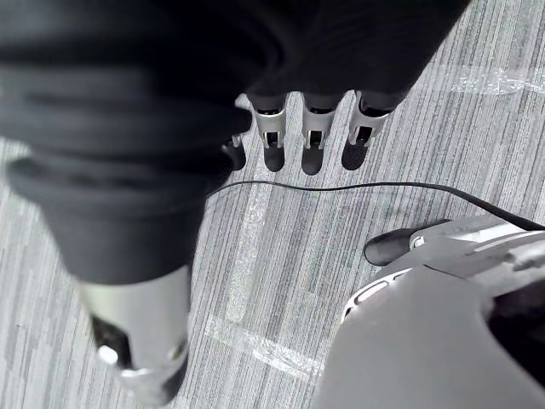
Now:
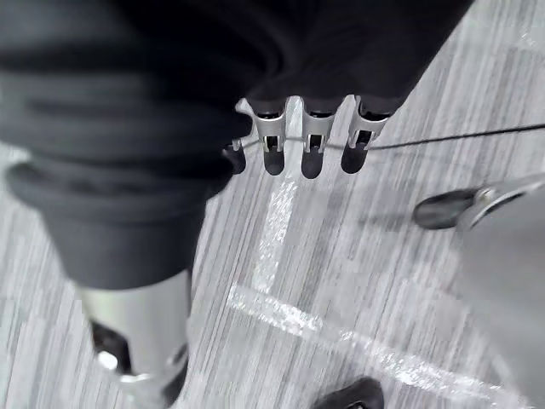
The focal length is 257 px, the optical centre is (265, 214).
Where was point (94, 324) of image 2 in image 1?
on the gripper
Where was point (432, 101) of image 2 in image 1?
[375, 148]
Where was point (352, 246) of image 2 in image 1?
[312, 280]
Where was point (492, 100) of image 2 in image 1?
[429, 145]
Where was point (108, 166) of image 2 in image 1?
on the gripper
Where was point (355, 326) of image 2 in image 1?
[316, 356]
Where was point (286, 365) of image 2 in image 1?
[258, 391]
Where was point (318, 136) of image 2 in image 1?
on the gripper
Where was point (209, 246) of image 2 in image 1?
hidden
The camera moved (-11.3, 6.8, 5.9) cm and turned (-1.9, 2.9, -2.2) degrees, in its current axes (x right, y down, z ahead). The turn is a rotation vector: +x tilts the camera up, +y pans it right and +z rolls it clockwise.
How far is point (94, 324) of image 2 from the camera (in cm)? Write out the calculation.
Same point in image 1: it moves with the camera, so can't triangulate
Depth ≈ 6.0 cm
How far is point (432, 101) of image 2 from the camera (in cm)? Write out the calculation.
Same point in image 1: (375, 148)
Lens distortion: small
Without the rotation = (375, 148) rotated by (1.9, -2.9, 2.2) degrees = (363, 144)
Shift in x = 363 - 432 = -69 px
Pixels from centre = 363 - 265 = 98 px
Depth = (focal length · move right - pixels from centre · move ahead) / shift = (257 · (-11.3) - 98 · 5.9) / (-69) = (-2904.1 - 578.2) / (-69) = -3482.3 / (-69) = 50.5 cm
